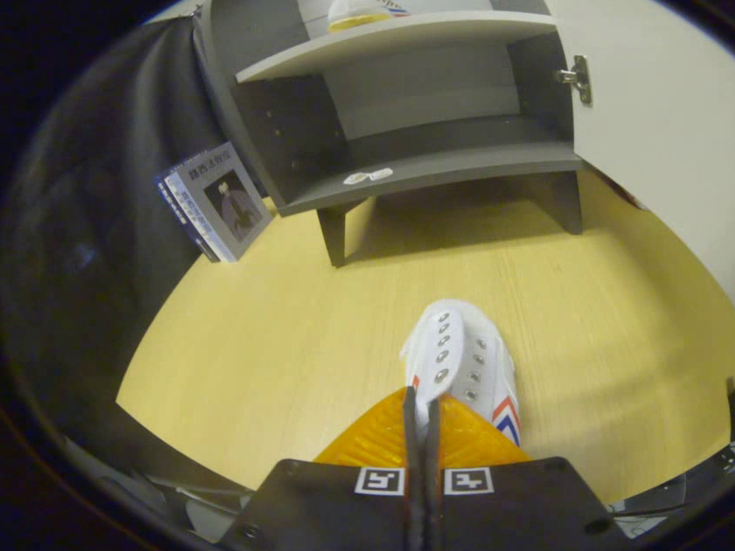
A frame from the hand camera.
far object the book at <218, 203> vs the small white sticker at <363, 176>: the book
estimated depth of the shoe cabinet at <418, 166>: 28.3 centimetres
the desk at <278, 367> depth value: 31.7 centimetres
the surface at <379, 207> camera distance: 47.7 centimetres
